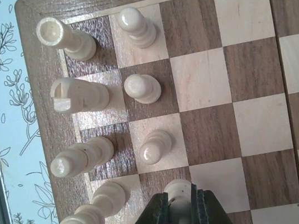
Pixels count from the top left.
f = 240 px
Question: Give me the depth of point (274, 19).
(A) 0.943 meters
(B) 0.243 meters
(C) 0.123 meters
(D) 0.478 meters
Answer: (C) 0.123 meters

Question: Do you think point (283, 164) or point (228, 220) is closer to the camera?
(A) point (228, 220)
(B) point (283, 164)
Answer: (A) point (228, 220)

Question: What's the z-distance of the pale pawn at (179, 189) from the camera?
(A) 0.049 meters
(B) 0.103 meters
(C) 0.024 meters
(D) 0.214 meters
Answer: (B) 0.103 meters

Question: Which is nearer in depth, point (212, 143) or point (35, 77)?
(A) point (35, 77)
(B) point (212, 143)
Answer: (B) point (212, 143)

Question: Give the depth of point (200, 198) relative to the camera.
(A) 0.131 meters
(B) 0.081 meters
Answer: (B) 0.081 meters

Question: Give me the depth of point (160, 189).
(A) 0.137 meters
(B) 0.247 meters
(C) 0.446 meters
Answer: (A) 0.137 meters

